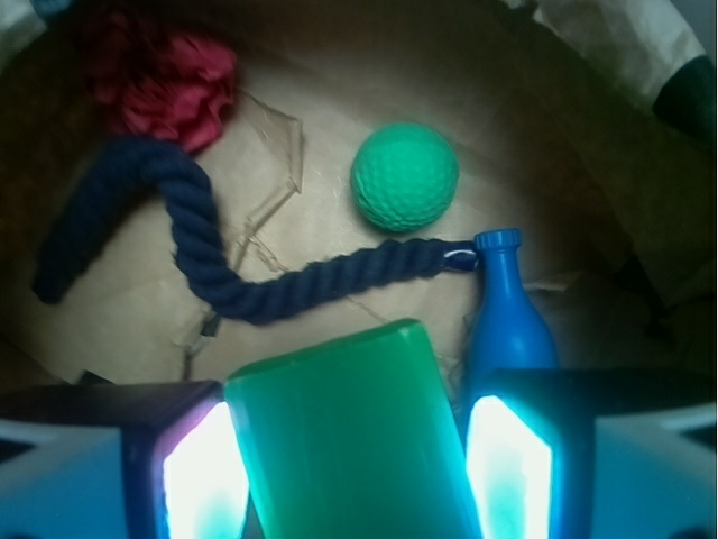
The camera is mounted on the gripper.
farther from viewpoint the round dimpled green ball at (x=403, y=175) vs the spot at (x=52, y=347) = spot at (x=52, y=347)
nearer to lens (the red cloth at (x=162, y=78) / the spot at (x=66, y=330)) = red cloth at (x=162, y=78)
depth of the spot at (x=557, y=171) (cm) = 14.3
